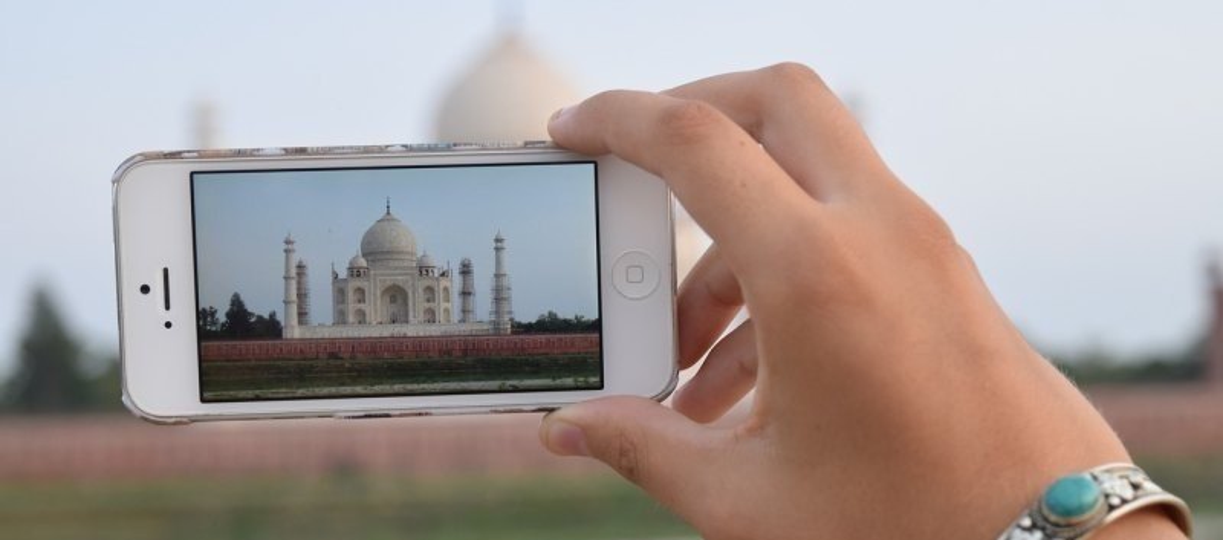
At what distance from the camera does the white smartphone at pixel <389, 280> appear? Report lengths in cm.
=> 57.5 cm
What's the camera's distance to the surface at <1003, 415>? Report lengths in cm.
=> 47.3 cm
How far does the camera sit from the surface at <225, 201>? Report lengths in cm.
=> 58.5 cm
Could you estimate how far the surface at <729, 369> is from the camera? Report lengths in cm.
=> 55.9 cm
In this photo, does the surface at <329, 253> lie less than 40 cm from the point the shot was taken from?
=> no
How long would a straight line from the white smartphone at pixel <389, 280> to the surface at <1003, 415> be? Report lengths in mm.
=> 159 mm
